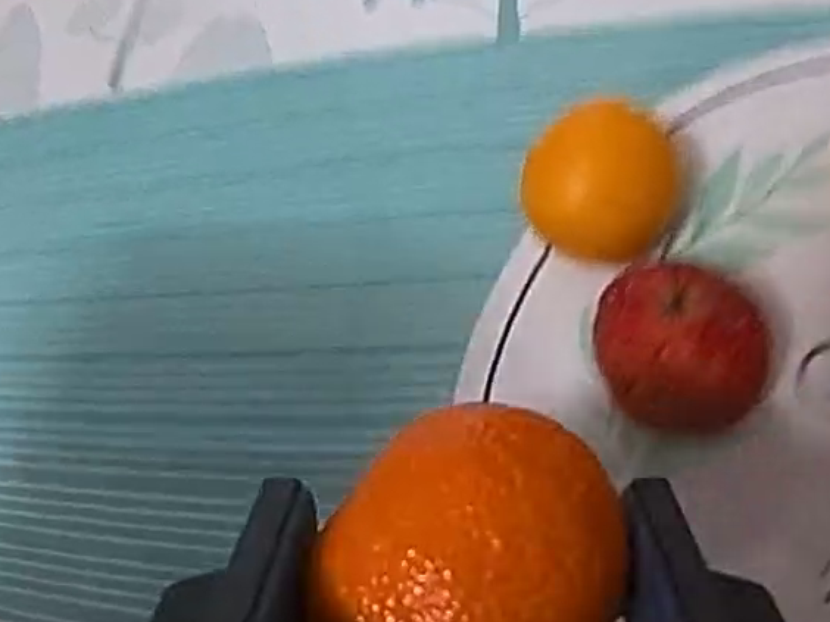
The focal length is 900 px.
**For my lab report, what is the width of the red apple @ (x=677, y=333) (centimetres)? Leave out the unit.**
3.4

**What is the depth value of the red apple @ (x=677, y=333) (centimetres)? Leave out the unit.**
15.9

